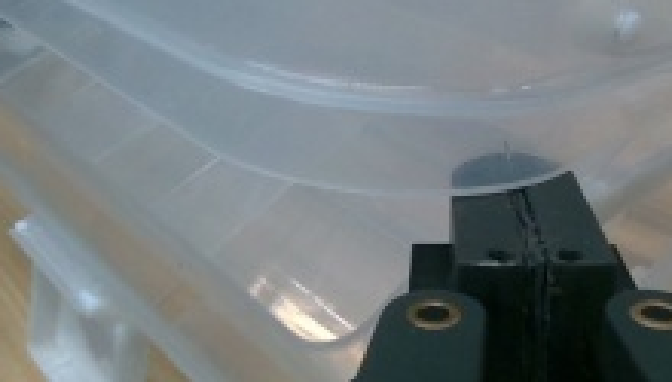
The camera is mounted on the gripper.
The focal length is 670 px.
pixel (x=517, y=352) camera depth (cm): 8.2
camera-to-pixel (x=584, y=359) distance (cm): 8.0
pixel (x=487, y=239) observed depth (cm): 8.6
